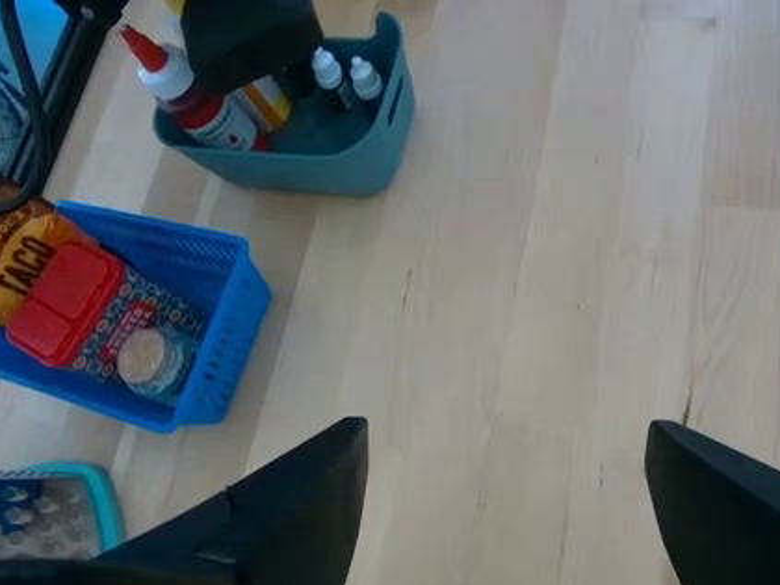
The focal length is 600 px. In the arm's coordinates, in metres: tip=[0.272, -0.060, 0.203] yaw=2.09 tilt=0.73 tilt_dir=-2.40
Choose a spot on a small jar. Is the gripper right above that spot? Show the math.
Small jar: pixel (156, 353)
Where the gripper would land: (553, 520)
Gap right in the image ≈ -0.200 m
Gap up in the image ≈ 0.085 m
Image right, in the arm's axes = (cos(yaw), sin(yaw)) = (cos(2.09), sin(2.09)) = (-0.496, 0.868)
Image up, in the arm's axes = (-sin(yaw), cos(yaw)) = (-0.868, -0.496)
Move = gap right × image right + gap up × image up = -0.200 × (-0.496, 0.868) + 0.085 × (-0.868, -0.496) = (0.025, -0.216) m
Target = tip + move = (0.272, -0.060) + (0.025, -0.216) = (0.297, -0.276) m
Length of the move = √(0.025² + (-0.216)²) = 0.217 m
Lined up (within 0.02 m)? 0.217 ≥ 0.02, so no
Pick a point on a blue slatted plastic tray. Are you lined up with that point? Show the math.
Blue slatted plastic tray: pixel (194, 259)
Where the gripper would land: (553, 520)
Gap right in the image ≈ -0.206 m
Gap up in the image ≈ 0.155 m
Image right, in the arm's axes = (cos(yaw), sin(yaw)) = (cos(2.09), sin(2.09)) = (-0.496, 0.868)
Image up, in the arm's axes = (-sin(yaw), cos(yaw)) = (-0.868, -0.496)
Move = gap right × image right + gap up × image up = -0.206 × (-0.496, 0.868) + 0.155 × (-0.868, -0.496) = (-0.032, -0.256) m
Target = tip + move = (0.272, -0.060) + (-0.032, -0.256) = (0.240, -0.316) m
Length of the move = √((-0.032)² + (-0.256)²) = 0.258 m
Lined up (within 0.02 m)? 0.258 ≥ 0.02, so no
